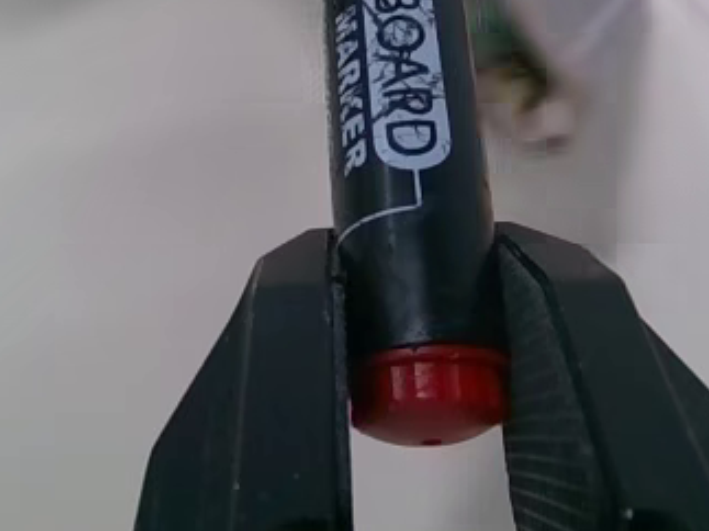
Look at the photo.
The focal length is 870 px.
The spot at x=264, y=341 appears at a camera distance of 7.4 cm.
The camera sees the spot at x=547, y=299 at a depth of 7.9 cm.
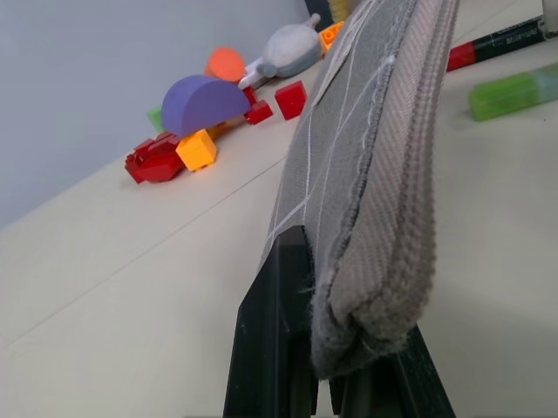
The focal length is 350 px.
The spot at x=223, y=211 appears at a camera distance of 28.4 cm.
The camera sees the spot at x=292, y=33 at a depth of 49.2 cm.
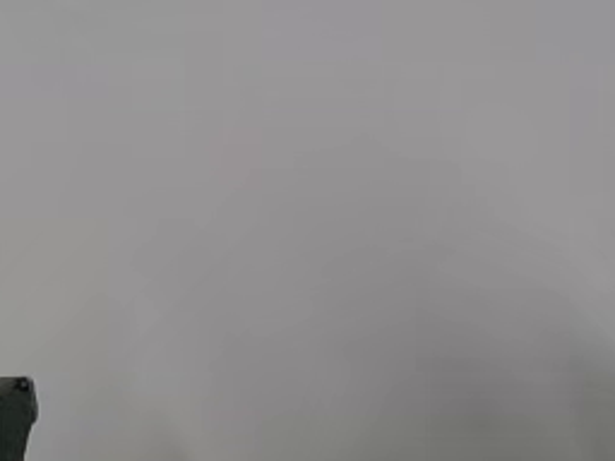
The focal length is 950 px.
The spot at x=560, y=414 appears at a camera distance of 13.3 cm.
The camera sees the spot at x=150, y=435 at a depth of 14.2 cm.
